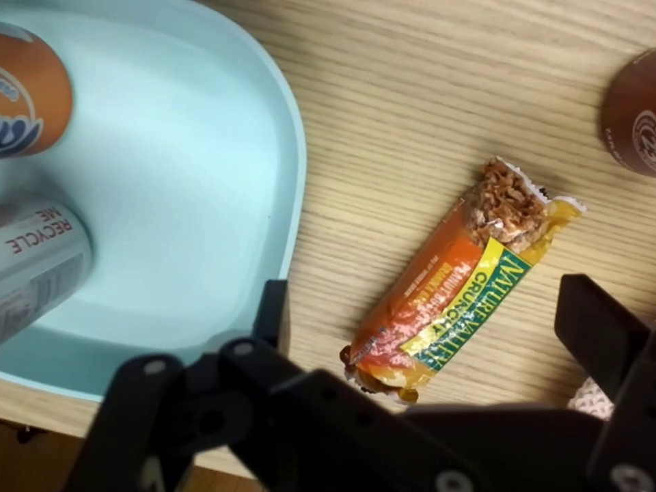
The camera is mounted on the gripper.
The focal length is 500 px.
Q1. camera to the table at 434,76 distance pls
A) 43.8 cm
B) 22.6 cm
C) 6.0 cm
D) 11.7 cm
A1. B

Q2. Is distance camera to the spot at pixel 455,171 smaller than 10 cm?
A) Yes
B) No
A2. B

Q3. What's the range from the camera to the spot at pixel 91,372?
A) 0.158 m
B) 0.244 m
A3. B

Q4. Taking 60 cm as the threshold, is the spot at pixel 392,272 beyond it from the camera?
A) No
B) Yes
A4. A

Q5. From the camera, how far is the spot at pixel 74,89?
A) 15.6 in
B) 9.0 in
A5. B

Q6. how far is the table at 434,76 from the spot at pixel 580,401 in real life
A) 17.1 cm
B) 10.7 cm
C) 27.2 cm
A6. A

